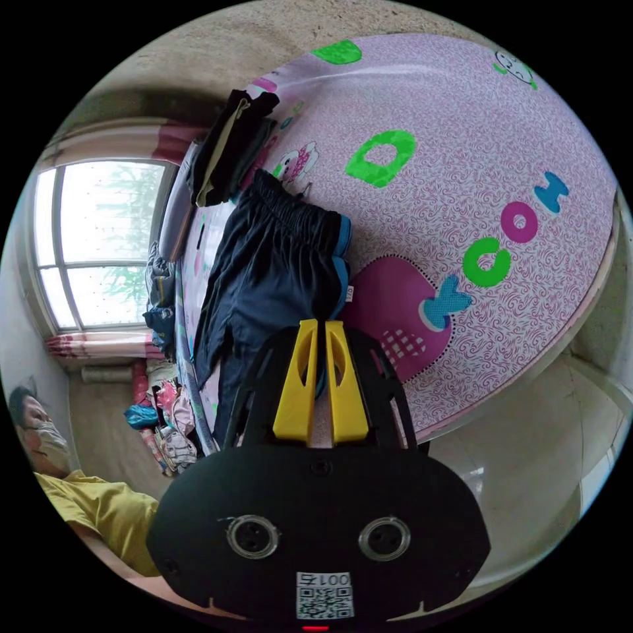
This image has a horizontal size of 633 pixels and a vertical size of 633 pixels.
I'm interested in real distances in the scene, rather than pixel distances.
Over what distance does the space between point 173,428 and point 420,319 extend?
2747 millimetres

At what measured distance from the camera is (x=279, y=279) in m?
0.291

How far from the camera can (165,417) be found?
5.367ft

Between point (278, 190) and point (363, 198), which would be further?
point (278, 190)

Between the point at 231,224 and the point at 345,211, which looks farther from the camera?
the point at 231,224

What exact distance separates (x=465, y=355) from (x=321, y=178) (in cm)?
31.5

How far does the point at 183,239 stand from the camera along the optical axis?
4.118 feet

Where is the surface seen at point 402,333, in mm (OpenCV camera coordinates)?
(87, 12, 180)

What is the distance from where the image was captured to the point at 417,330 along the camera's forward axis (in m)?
0.169

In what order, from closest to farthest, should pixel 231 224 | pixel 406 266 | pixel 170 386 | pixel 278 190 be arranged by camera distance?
pixel 406 266 < pixel 278 190 < pixel 231 224 < pixel 170 386

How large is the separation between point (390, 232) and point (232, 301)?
397 millimetres

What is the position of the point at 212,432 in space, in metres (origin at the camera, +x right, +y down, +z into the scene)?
(-0.624, 0.650, 0.870)

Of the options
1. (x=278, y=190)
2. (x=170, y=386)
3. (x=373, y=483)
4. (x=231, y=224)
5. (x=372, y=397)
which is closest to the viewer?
(x=373, y=483)

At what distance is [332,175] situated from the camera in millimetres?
233

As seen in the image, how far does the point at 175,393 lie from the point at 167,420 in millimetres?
595

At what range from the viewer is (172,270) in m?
1.351

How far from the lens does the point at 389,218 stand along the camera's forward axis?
181 millimetres

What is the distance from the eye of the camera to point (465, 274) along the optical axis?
0.134 m

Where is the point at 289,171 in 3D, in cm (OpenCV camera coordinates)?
(-5.9, -31.1, 30.5)

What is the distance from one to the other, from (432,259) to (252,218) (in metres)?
0.346

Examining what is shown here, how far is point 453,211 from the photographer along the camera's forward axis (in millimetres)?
133

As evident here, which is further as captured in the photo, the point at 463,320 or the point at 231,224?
the point at 231,224

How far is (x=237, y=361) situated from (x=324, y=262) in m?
0.391
